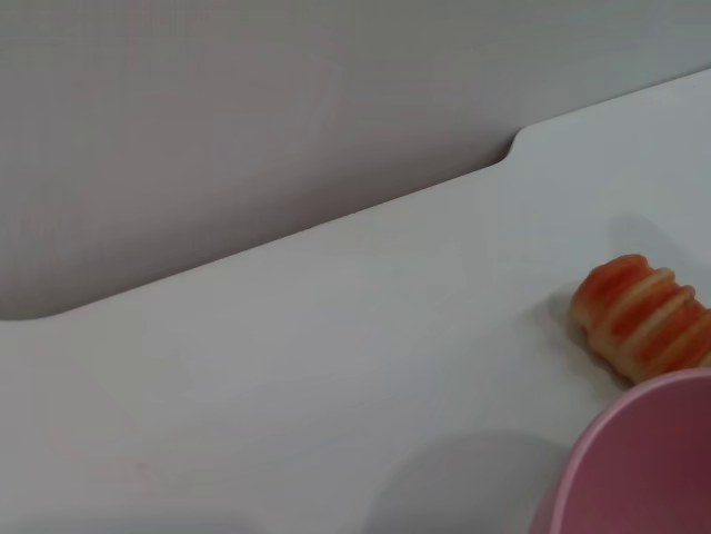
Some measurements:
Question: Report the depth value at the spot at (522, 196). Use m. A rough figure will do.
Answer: 0.44 m

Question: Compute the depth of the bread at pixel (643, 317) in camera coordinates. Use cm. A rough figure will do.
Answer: 33 cm

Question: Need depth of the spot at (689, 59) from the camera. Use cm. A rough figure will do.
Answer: 60 cm

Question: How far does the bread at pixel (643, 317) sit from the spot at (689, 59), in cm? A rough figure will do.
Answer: 38 cm

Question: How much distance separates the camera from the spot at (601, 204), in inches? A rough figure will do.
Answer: 18 in

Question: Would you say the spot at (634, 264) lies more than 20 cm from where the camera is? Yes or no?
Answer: yes

